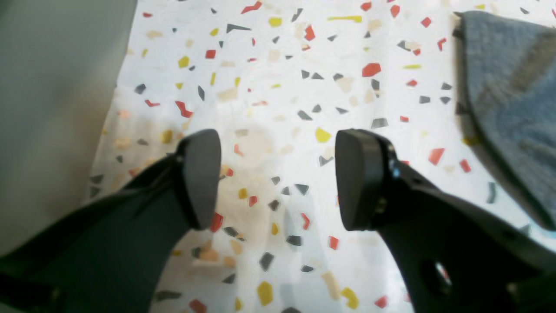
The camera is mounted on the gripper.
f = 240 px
What distance separates point (551, 244) from the camera?

approximately 14.3 cm

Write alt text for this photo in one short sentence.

Two dark gripper fingers reach over a white surface speckled with colourful flecks, with a grey-blue cloth at the right.

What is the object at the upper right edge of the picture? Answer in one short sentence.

It is a piece of grey-blue cloth.

The point @ (508, 87) — depth?

approximately 17.0 cm

What's the depth of the flecked table @ (278, 65) in this frame?

approximately 20.2 cm

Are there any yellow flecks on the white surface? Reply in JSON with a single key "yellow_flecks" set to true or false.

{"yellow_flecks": true}

What depth would a depth sensor at the camera report for point (340, 223)?

approximately 16.5 cm

